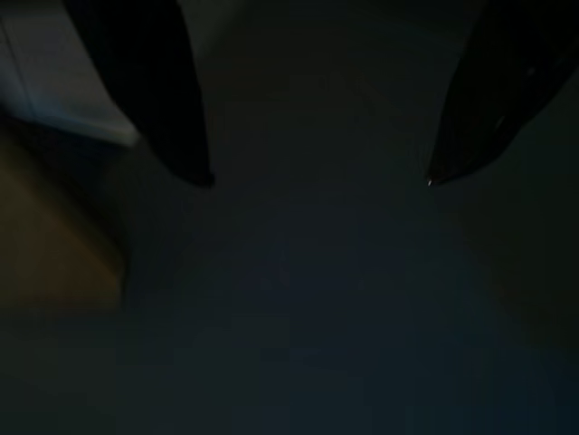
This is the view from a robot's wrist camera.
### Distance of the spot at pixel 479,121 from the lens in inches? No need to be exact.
Close to 3 in.

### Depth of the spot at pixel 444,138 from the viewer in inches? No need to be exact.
4 in, roughly.

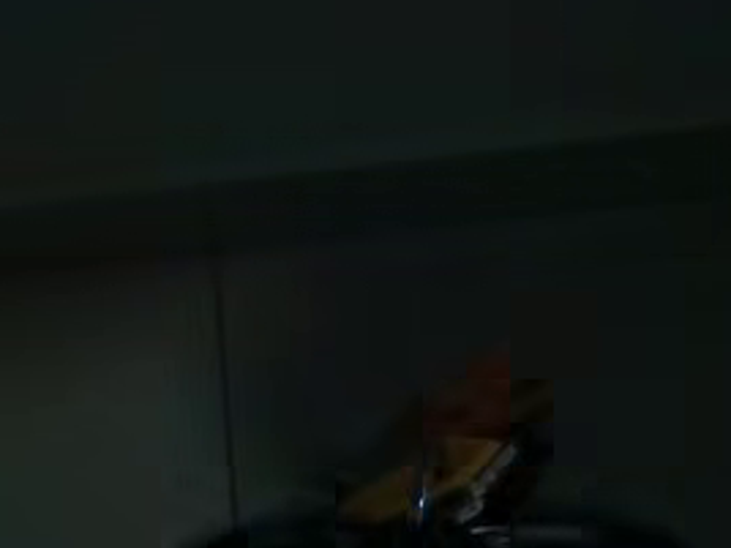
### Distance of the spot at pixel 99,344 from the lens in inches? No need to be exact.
Close to 32 in.

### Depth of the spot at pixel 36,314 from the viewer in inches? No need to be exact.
32 in, roughly.

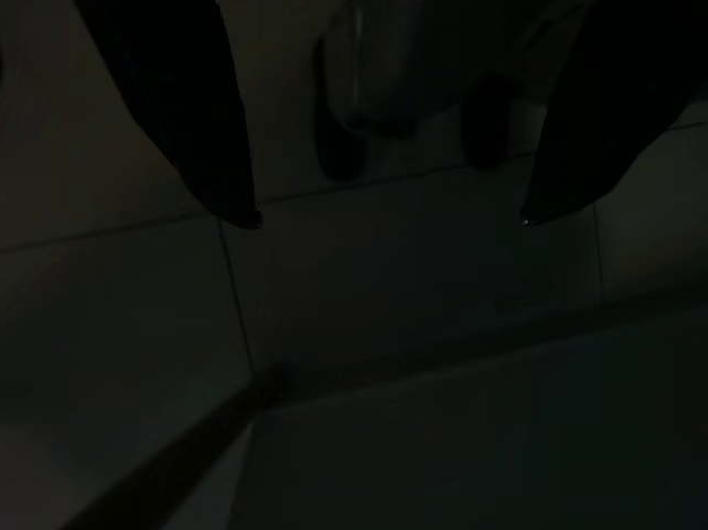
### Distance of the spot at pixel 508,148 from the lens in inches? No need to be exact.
Close to 27 in.

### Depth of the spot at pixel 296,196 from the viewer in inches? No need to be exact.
26 in, roughly.

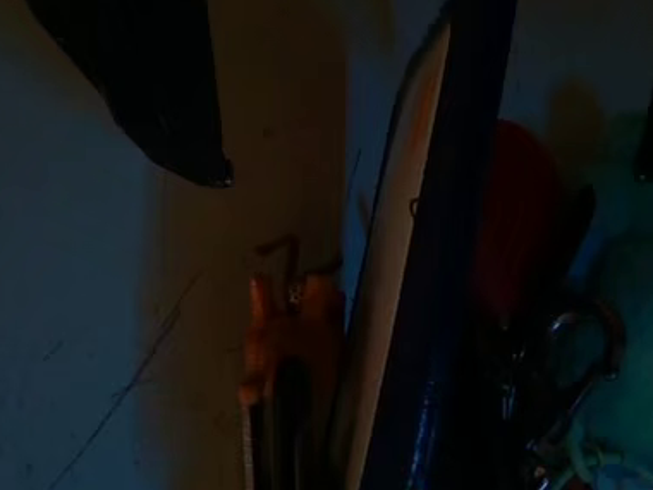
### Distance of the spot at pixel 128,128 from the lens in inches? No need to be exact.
Close to 4 in.

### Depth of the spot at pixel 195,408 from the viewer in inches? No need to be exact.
6 in, roughly.

